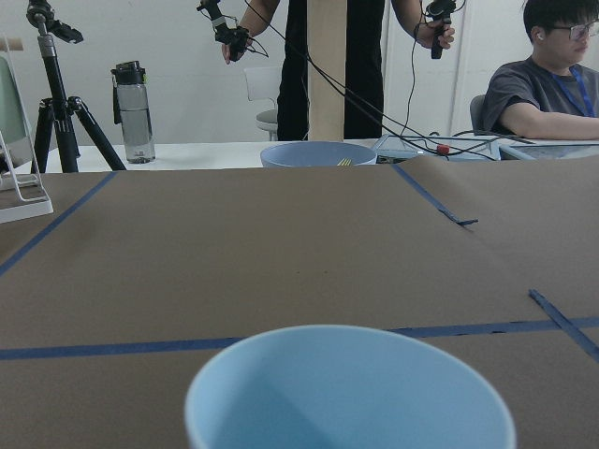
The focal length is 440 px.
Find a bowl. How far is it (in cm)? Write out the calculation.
Location: (313, 153)
Endpoints: (260, 154), (375, 154)
Apparent size = 375 − 260 = 115 px
Real size ≈ 19.7 cm
Distance from the camera = focal length × real size ÷ apparent size = 440 × 19.7 ÷ 115 = 75.4 cm
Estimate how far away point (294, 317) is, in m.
0.29
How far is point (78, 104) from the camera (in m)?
0.73
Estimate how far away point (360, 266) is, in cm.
35.4
